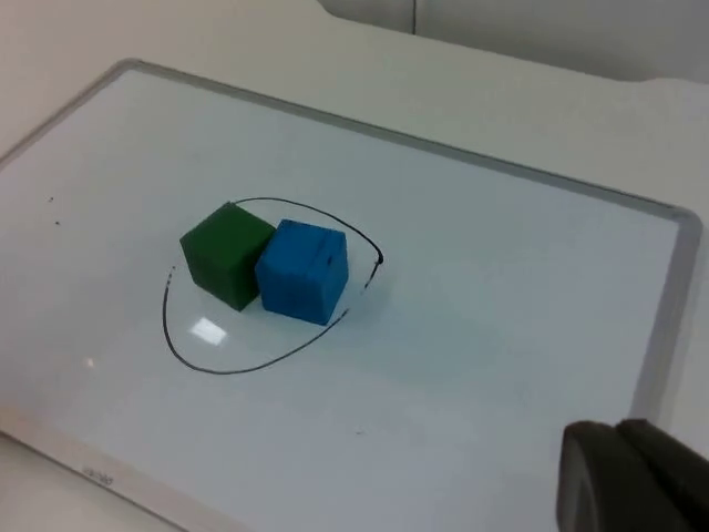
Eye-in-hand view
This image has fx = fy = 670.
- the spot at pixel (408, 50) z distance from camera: 71.2 cm
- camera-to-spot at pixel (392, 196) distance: 56.5 cm
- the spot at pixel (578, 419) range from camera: 42.5 cm
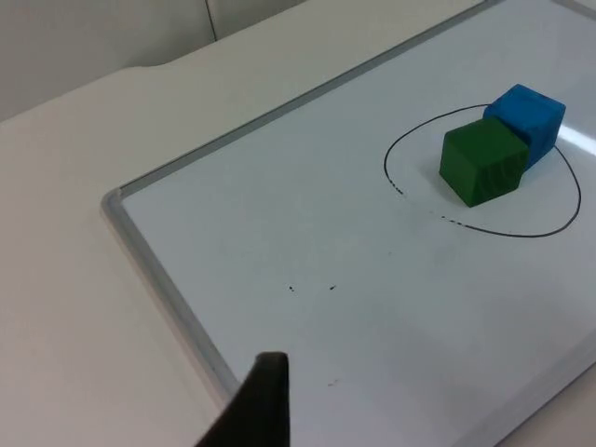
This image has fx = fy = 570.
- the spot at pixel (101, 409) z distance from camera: 41.3 cm
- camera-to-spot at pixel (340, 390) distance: 40.1 cm
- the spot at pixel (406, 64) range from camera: 64.6 cm
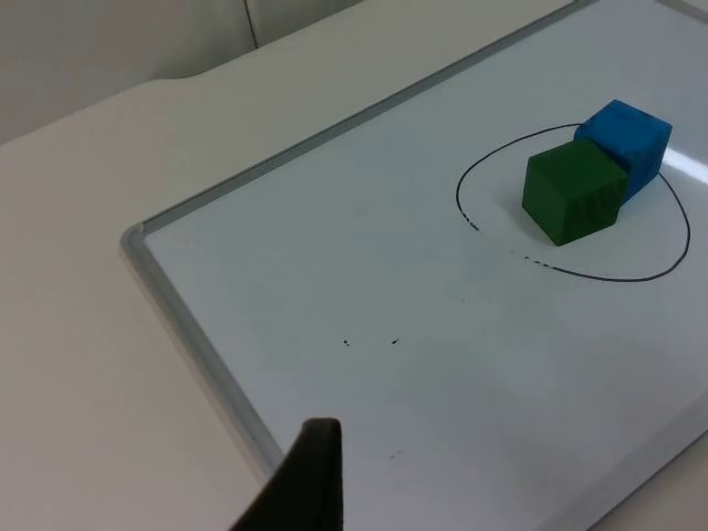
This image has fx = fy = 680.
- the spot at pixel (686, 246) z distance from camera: 48.4 cm
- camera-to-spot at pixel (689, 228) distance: 49.5 cm
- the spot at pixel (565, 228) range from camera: 48.4 cm
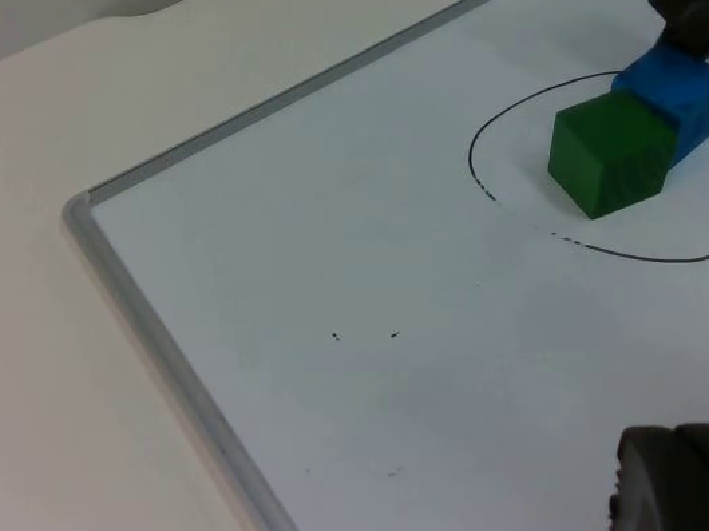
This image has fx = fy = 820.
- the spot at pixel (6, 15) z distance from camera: 65.4 cm
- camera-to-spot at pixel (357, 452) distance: 41.5 cm
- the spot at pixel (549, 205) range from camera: 50.9 cm
